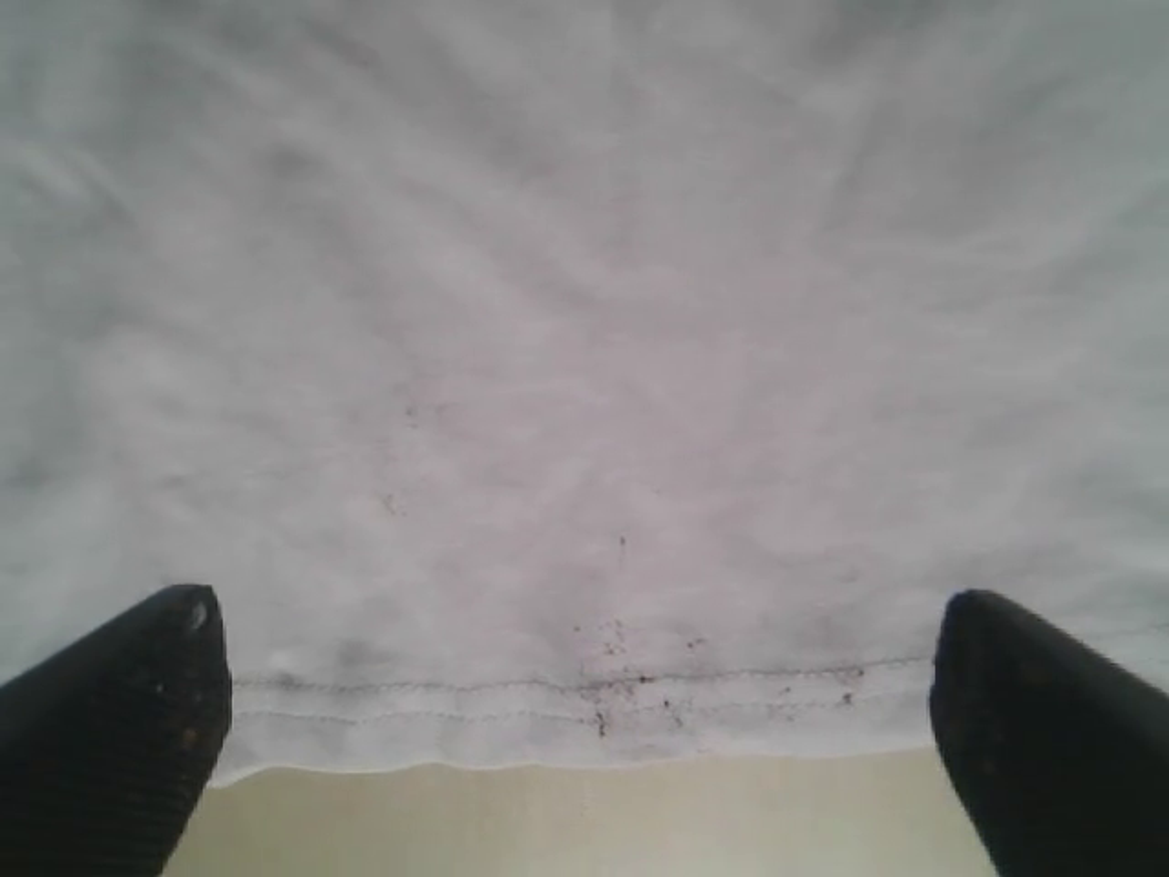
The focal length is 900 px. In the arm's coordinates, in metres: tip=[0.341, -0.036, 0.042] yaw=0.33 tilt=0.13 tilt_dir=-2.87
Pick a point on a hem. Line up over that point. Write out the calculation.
Hem: at (585, 702)
Spot straight below the gripper: (612, 472)
Offset right in the image: about -0.005 m
Offset up in the image: about -0.050 m
Image right, in the arm's axes = (cos(yaw), sin(yaw)) = (cos(0.33), sin(0.33)) = (0.946, 0.324)
Image up, in the arm's axes = (-sin(yaw), cos(yaw)) = (-0.324, 0.946)
Move = offset right * image right + offset up * image up = -0.005 * (0.946, 0.324) + (-0.050) * (-0.324, 0.946) = (0.011, -0.049) m
New position = tip + move = (0.341, -0.036) + (0.011, -0.049) = (0.352, -0.085) m
Length of the move = sqrt(0.011^2 + (-0.049)^2) = 0.050 m
Already lined up (within 0.02 m)? 0.050 >= 0.02, so no
